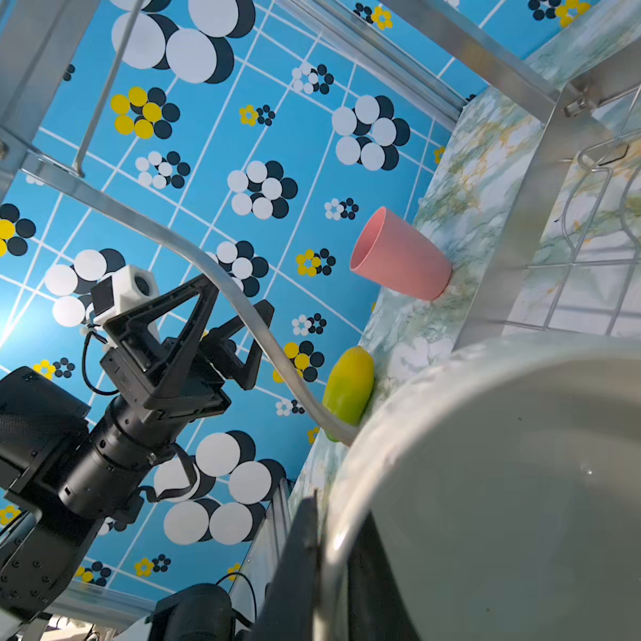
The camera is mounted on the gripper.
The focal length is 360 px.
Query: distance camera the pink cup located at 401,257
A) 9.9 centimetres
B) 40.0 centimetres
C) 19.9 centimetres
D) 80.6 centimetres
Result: B
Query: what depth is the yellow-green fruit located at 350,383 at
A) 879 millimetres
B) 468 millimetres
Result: B
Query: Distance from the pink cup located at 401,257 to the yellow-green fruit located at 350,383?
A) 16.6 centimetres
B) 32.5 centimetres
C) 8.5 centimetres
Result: A
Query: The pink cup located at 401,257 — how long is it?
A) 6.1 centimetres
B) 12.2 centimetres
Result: B
